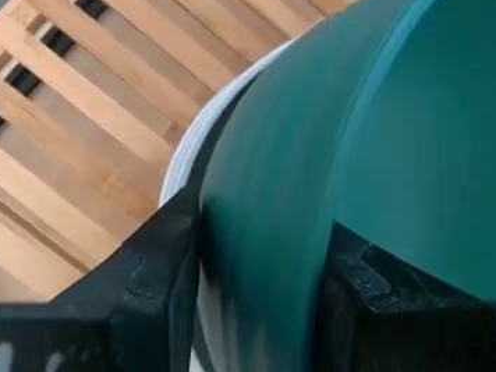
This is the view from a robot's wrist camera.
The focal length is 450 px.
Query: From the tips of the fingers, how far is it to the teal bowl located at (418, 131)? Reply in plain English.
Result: The teal bowl lies roughly 3.5 in from the fingertips.
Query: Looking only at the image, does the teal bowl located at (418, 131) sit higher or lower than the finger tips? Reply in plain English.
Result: In the image, the teal bowl located at (418, 131) appears higher than the finger tips.
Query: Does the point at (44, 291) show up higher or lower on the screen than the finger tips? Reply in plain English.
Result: The point at (44, 291) is lower in the photo.
